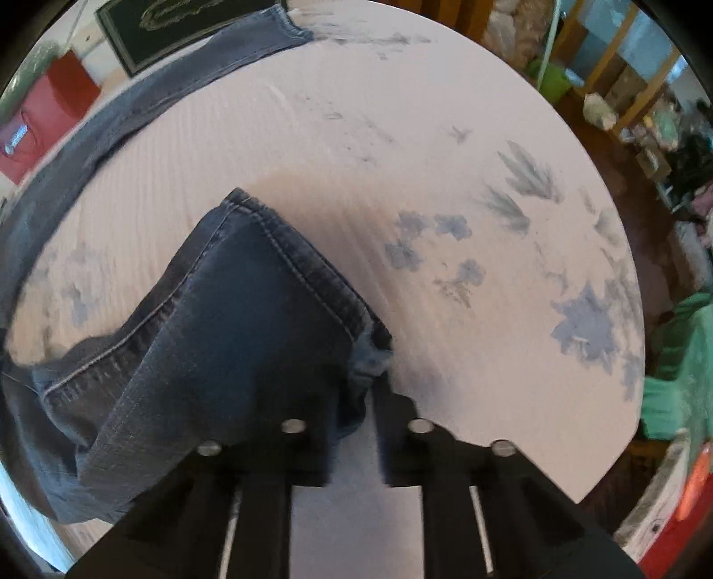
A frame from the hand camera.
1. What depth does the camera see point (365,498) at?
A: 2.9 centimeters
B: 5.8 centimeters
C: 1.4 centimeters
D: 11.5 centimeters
D: 11.5 centimeters
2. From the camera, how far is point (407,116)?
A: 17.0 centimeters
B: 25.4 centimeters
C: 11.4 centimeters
A: 17.0 centimeters
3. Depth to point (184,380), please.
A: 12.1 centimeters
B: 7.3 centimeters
A: 12.1 centimeters
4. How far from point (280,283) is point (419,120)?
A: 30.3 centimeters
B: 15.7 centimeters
B: 15.7 centimeters
